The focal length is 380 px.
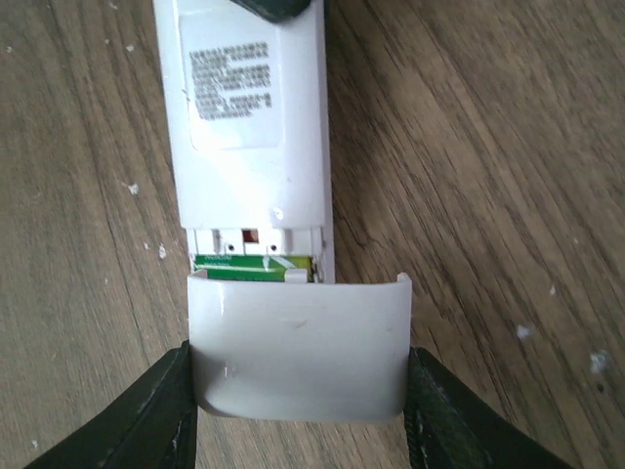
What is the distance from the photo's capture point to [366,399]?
0.086 meters

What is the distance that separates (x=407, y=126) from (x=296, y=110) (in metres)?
0.050

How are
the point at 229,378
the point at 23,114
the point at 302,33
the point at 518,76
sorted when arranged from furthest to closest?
the point at 23,114
the point at 518,76
the point at 302,33
the point at 229,378

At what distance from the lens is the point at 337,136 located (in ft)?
0.497

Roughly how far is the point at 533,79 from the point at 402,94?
0.154 feet

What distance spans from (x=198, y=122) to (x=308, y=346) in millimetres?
81

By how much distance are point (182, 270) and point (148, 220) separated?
0.028 metres

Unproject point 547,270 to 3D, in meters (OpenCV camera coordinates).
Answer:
(0.081, 0.012, 0.130)

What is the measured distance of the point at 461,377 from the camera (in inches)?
5.19

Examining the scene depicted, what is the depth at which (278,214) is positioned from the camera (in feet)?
0.406

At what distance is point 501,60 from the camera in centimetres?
14.1

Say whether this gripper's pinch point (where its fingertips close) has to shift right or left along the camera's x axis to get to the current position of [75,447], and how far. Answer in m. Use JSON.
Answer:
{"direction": "left", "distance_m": 0.035}

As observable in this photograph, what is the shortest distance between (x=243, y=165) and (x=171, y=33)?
0.157 feet

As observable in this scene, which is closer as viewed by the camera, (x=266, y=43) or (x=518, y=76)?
(x=266, y=43)

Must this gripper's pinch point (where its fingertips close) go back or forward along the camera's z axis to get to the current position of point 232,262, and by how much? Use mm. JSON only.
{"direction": "forward", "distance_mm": 37}

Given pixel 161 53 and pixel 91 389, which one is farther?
pixel 91 389

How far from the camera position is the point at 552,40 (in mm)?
138

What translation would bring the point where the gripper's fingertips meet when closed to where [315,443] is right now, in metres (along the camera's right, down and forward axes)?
(0.000, 0.043, 0.045)

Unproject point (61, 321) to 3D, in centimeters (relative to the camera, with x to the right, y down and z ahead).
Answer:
(-11.3, 3.9, 17.0)

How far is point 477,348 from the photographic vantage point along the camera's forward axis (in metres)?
0.132

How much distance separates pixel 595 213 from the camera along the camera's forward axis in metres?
0.129

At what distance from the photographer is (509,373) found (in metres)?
0.129

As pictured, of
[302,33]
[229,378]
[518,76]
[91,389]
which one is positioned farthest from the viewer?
[91,389]

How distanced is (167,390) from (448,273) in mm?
102

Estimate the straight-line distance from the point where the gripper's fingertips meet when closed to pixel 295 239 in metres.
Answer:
0.045

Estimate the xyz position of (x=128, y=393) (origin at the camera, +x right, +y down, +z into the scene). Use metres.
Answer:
(-0.033, 0.029, 0.068)
